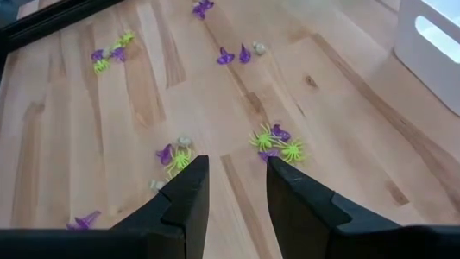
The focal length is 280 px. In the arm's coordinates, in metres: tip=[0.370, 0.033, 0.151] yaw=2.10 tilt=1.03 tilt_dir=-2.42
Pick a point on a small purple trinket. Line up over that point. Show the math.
Small purple trinket: pixel (227, 57)
Where the gripper would land: (288, 256)
Offset right in the image ≈ -0.042 m
Offset up in the image ≈ 0.248 m
Image right, in the arm's axes = (cos(yaw), sin(yaw)) = (cos(2.10), sin(2.10)) = (-0.505, 0.863)
Image up, in the arm's axes = (-sin(yaw), cos(yaw)) = (-0.863, -0.505)
Move = offset right * image right + offset up * image up = -0.042 * (-0.505, 0.863) + 0.248 * (-0.863, -0.505) = (-0.193, -0.161) m
New position = tip + move = (0.370, 0.033) + (-0.193, -0.161) = (0.177, -0.128) m
Distance to move = sqrt((-0.193)^2 + (-0.161)^2) = 0.251 m
Already lined up (within 0.02 m)? 0.251 >= 0.02, so no
